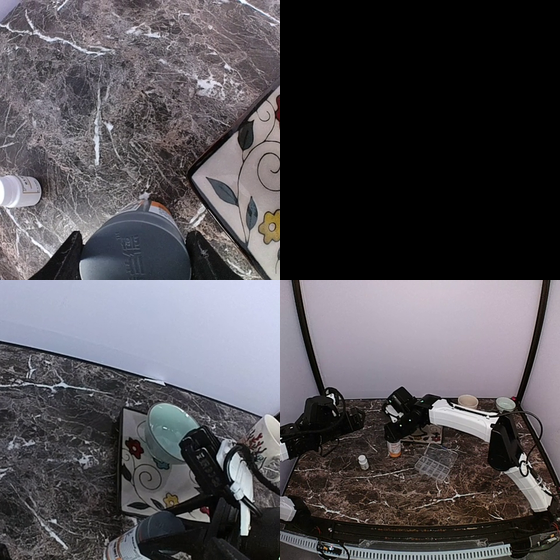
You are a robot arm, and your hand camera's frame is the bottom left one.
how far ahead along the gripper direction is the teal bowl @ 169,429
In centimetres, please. 33.7
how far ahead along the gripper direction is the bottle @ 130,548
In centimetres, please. 11.0
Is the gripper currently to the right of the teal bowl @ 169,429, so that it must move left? No
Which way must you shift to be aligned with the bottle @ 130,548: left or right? right
